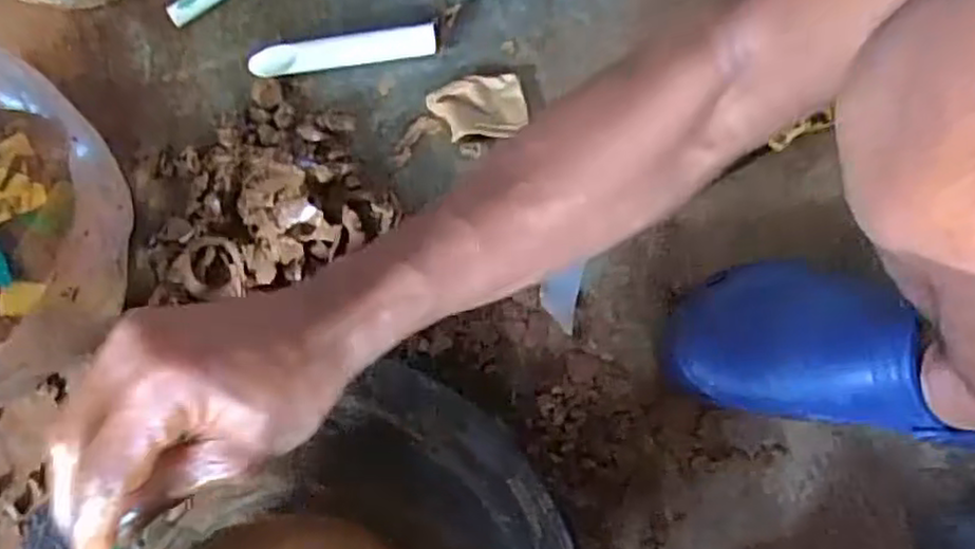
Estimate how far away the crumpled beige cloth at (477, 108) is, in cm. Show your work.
Opposite edges: (426, 111), (527, 101)
Real size ~ 8.1 cm
Size in pixels = sqrt((527 - 426)**2 + (111 - 101)**2) = 101 px
Focal length ~ 730 px
Depth = focal length * real size / size in pixels = 730 * 8.1 / 101 = 58.5 cm
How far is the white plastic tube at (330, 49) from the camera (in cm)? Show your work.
Opposite edges: (247, 65), (437, 38)
Real size ~ 15.5 cm
Size in pixels = sqrt((437 - 247)**2 + (65 - 38)**2) = 192 px
Depth = focal length * real size / size in pixels = 730 * 15.5 / 192 = 58.9 cm
